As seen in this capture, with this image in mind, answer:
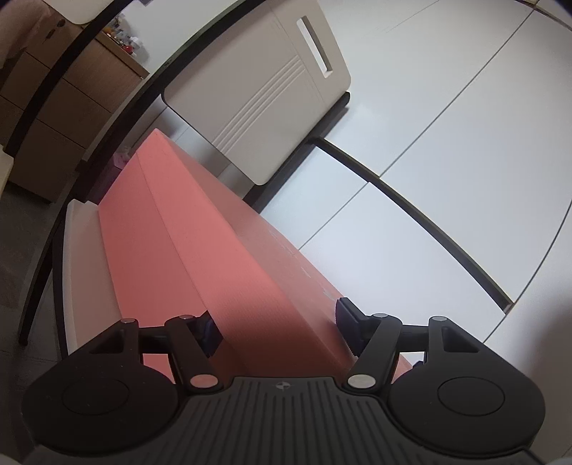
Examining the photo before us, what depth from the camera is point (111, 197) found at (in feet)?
0.97

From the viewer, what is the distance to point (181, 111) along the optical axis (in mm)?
350

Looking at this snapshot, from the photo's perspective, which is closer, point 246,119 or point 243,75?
point 243,75

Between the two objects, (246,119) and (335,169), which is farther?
(335,169)

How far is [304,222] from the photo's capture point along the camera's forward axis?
0.54m

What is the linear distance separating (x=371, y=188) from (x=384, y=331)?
447 mm

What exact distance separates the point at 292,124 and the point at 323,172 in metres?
0.12

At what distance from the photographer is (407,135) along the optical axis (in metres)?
0.51

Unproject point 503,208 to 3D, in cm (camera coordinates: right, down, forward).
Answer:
(41.6, -6.0, 37.3)

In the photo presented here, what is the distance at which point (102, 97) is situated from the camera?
23.44 inches

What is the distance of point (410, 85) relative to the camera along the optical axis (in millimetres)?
542

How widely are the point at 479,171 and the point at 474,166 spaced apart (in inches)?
0.62

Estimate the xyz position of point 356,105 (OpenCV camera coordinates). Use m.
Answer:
(0.185, -0.336, 0.592)

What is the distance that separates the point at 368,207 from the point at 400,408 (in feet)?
1.54

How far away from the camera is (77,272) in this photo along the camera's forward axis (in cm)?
21.2

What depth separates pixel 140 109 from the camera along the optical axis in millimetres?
304

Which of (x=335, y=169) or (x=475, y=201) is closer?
(x=475, y=201)

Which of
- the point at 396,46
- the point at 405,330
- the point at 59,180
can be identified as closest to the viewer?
the point at 405,330

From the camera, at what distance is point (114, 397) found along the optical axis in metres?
0.05

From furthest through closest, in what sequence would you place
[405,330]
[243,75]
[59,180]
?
[59,180] > [243,75] > [405,330]

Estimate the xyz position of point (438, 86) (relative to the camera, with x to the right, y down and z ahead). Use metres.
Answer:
(0.392, -0.386, 0.507)

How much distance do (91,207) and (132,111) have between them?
14.9 centimetres

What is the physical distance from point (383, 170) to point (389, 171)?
0.045 feet
